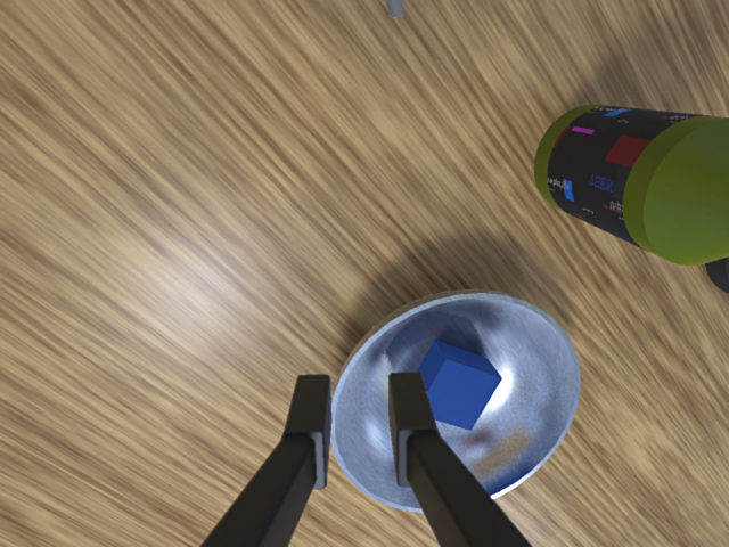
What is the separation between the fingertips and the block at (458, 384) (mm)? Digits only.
177
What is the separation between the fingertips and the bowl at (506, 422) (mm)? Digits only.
228
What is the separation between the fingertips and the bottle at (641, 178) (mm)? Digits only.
150
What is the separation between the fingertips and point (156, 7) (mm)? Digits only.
200
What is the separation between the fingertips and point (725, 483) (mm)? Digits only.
436
